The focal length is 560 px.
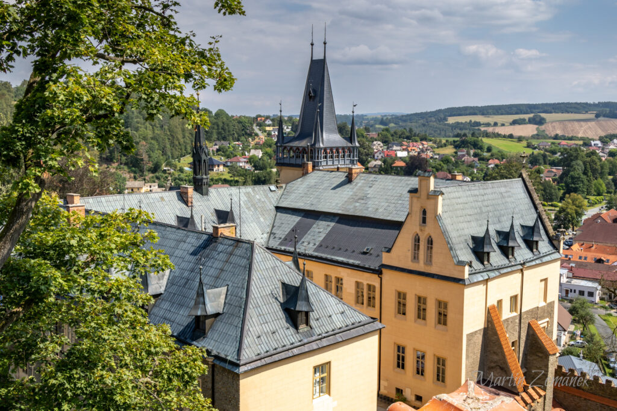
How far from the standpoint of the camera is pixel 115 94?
569 inches

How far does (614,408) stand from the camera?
110 ft

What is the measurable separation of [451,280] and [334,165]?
24516 mm

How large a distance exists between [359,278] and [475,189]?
30.4 feet

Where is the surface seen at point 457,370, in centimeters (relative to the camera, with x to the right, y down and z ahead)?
(818, 912, 3105)

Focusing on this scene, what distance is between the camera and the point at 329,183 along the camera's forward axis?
45219mm

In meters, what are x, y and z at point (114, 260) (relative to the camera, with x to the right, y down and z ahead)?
(-5.61, 1.60, 16.33)

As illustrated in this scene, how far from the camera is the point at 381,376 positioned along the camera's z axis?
34406mm

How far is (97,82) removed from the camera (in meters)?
14.0

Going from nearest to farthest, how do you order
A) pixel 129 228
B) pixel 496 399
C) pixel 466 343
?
pixel 129 228 < pixel 496 399 < pixel 466 343

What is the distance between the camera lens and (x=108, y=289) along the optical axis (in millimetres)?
16328

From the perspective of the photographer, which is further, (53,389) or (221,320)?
(221,320)

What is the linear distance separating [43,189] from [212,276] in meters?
11.4

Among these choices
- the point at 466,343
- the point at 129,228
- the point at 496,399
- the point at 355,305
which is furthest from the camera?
the point at 355,305

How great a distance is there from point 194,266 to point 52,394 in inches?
463

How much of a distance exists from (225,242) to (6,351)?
12310mm

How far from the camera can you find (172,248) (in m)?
28.9

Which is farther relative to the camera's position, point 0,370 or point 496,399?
point 496,399

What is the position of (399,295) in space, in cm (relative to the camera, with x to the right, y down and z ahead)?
(548, 542, 3384)

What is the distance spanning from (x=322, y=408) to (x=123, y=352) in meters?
10.3

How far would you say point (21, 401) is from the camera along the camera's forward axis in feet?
50.9

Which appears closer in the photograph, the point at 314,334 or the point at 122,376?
the point at 122,376

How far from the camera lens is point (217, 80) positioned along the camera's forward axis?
1620cm
